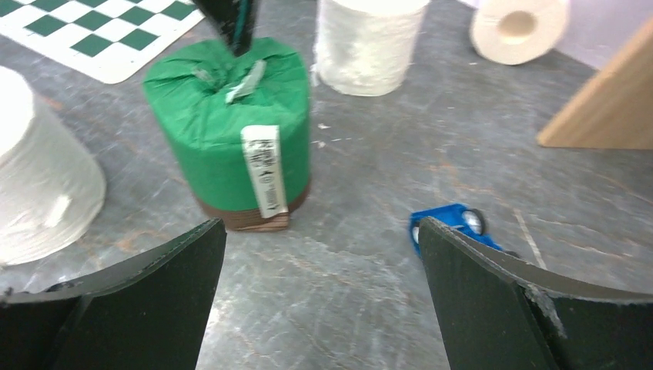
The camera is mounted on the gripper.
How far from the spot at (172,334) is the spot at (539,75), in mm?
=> I get 505 millimetres.
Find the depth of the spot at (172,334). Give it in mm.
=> It's roughly 98 millimetres from the lens.
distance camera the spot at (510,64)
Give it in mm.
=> Around 435 millimetres.
